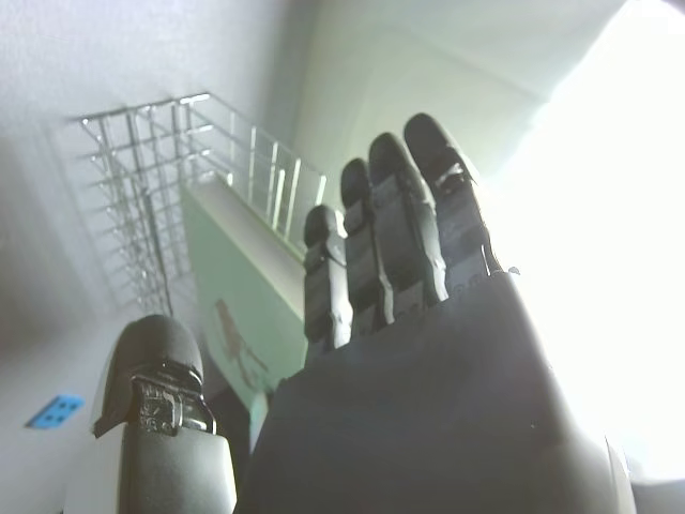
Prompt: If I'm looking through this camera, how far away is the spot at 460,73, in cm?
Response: About 34.6 cm.

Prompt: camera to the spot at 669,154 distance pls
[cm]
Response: About 31.4 cm.

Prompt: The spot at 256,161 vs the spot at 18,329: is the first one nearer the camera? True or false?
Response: False.

